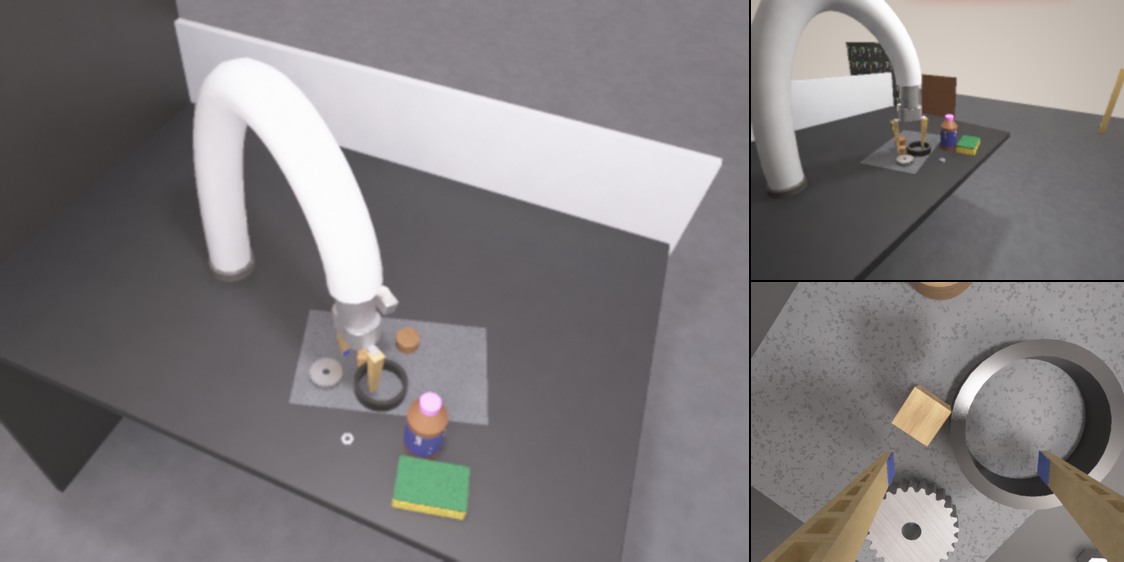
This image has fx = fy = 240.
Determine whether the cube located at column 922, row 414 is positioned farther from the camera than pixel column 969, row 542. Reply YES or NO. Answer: NO
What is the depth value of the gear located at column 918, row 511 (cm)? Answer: 14.9
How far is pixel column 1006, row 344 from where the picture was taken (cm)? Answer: 14.4
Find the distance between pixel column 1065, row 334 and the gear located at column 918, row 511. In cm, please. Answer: 13.6
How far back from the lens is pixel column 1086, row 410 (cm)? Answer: 14.8
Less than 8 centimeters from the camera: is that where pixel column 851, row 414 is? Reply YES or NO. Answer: NO
